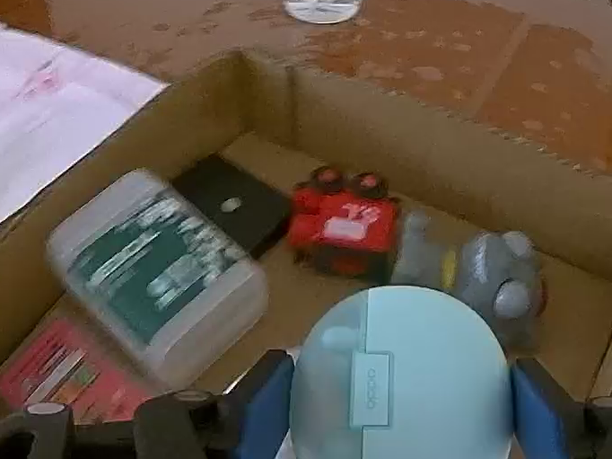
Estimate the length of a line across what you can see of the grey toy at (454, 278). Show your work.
Real size ≈ 6.8 cm
Opposite edges: (394, 266), (545, 296)
Size in the image = √((545 − 394)² + (296 − 266)²) = 154 px
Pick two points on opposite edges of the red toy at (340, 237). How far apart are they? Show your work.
Real size ≈ 4.7 cm
Opposite edges: (335, 273), (350, 179)
Size in the image = √((350 − 335)² + (273 − 179)²) = 95 px
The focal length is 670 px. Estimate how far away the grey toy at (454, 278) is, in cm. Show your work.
Distance from the camera = focal length × real size / size in the image = 670 × 6.8 / 154 = 29.6 cm
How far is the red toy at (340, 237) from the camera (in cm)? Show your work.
Distance from the camera = focal length × real size / size in the image = 670 × 4.7 / 95 = 33.1 cm
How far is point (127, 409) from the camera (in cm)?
25.1
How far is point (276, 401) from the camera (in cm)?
12.4
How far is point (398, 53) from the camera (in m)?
0.485
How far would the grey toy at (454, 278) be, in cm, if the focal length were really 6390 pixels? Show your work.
Distance from the camera = focal length × real size / size in the image = 6390 × 6.8 / 154 = 282.2 cm
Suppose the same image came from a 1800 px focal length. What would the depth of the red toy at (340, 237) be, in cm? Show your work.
Distance from the camera = focal length × real size / size in the image = 1800 × 4.7 / 95 = 89.1 cm
